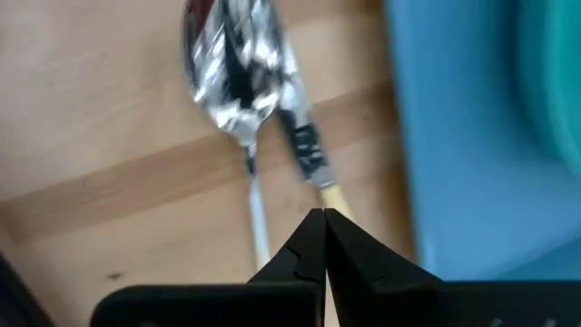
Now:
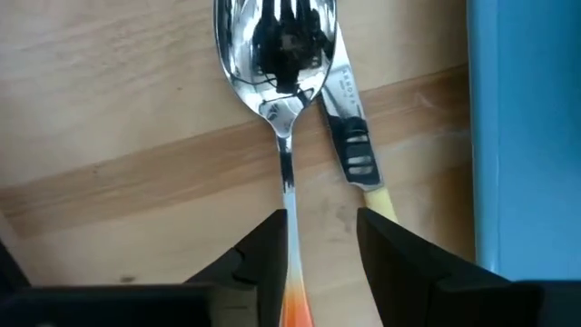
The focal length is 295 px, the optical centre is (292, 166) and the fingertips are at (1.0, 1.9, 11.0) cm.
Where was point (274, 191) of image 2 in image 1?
[241, 192]
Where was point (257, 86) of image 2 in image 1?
[223, 105]
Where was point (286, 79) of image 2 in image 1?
[246, 99]
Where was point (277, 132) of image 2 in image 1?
[240, 142]
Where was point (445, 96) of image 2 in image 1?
[382, 105]
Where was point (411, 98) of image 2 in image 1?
[355, 108]
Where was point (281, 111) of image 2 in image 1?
[243, 125]
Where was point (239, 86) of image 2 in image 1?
[208, 105]
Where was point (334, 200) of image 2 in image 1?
[295, 197]
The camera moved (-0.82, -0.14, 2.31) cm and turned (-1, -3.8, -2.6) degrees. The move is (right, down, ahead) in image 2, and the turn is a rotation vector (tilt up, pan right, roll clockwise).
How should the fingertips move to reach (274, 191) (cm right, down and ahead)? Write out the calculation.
Match in image 1: (241, 192)
Lens distortion: small, but the shift is too small to rely on once the turn is undone
Depth ≈ 13.3 cm
Right of the camera = (x - centre x) × depth / focal length = (274 - 292) × 13.3 / 295 = -0.8 cm
Down from the camera = (y - centre y) × depth / focal length = (191 - 166) × 13.3 / 295 = 1.1 cm
Offset = (right, down, depth) - fingertips = (-0.8, 1.1, 13.3) - (1.0, 1.9, 11.0) = (-1.8, -0.8, 2.3) cm
Would closing now pinch that exact spot? no
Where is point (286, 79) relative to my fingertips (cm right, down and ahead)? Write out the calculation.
Match in image 1: (246, 99)
Lens distortion: small
With the camera's turn undone = (246, 99) rotated by (1, 3.8, 2.6) degrees = (269, 93)
Parallax in x = 269 - 286 = -17 px
Pixels from centre = 269 - 292 = -23 px
Depth = (focal length × move right - pixels from centre × move ahead) / parallax = (295 × (-0.82) - (-23) × 2.31) / (-17) = (-241.9 - (-53.13)) / (-17) = -188.77 / (-17) = 11.1 cm
Right of the camera = (x - centre x) × depth / focal length = (286 - 292) × 11.1 / 295 = -0.2 cm
Down from the camera = (y - centre y) × depth / focal length = (79 - 166) × 11.1 / 295 = -3.3 cm
Offset = (right, down, depth) - fingertips = (-0.2, -3.3, 11.1) - (1.0, 1.9, 11.0) = (-1.2, -5.2, 0.1) cm
Would closing now pinch that exact spot? no
